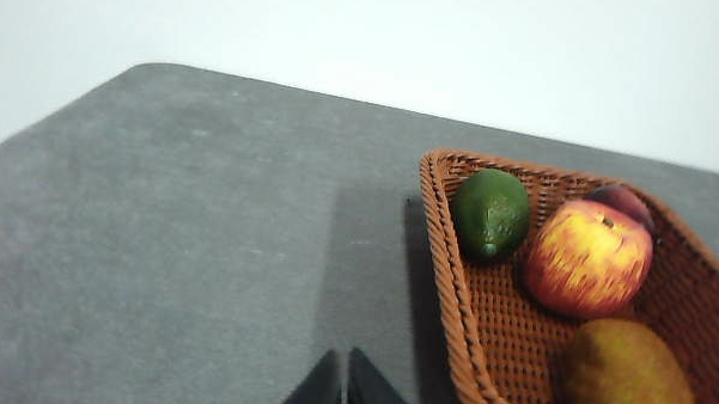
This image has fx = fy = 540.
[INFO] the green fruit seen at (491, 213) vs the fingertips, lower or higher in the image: Higher.
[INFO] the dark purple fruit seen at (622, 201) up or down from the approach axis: Down.
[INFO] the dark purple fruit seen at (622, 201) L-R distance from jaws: Right 19.7 cm.
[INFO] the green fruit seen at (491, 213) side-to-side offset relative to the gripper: Right 9.8 cm.
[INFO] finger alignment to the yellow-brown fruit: Right 12.7 cm and down 8.0 cm.
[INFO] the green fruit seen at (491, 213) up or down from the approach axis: Down.
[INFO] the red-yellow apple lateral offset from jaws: Right 14.2 cm.
